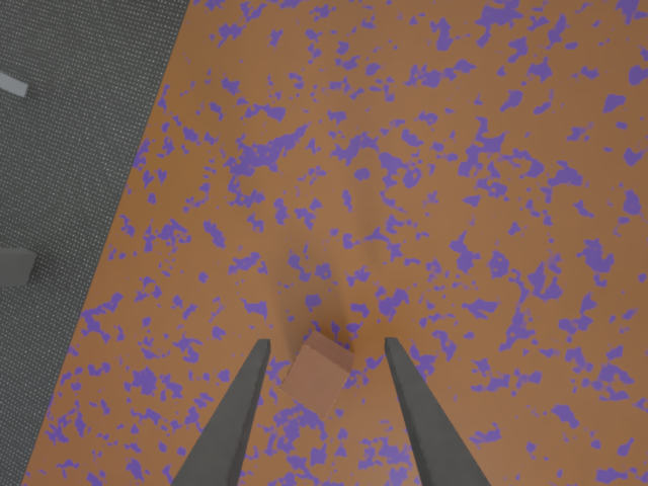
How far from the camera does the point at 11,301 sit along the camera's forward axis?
1266 mm

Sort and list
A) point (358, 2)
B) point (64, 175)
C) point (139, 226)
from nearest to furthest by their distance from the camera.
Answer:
1. point (358, 2)
2. point (139, 226)
3. point (64, 175)

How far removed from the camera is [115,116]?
1196mm

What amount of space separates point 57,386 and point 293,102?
267 mm

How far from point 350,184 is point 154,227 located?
0.140 metres

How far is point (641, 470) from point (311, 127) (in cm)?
26.0

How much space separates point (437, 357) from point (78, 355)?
25.1 centimetres

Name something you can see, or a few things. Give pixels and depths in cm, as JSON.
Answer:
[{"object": "block", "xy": [318, 374], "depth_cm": 15.5}]

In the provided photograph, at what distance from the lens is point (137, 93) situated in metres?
1.181

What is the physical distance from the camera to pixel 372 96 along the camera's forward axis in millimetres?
183

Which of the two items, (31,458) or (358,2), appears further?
(31,458)

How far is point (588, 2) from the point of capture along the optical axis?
16.3 cm

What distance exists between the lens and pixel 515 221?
16.6 cm

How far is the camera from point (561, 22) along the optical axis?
165 mm

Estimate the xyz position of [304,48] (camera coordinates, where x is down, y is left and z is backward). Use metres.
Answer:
(-0.126, 0.013, -0.192)

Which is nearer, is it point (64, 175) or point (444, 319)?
point (444, 319)

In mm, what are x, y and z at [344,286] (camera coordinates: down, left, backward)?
(27, -13, -183)

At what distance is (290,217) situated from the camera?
0.190m
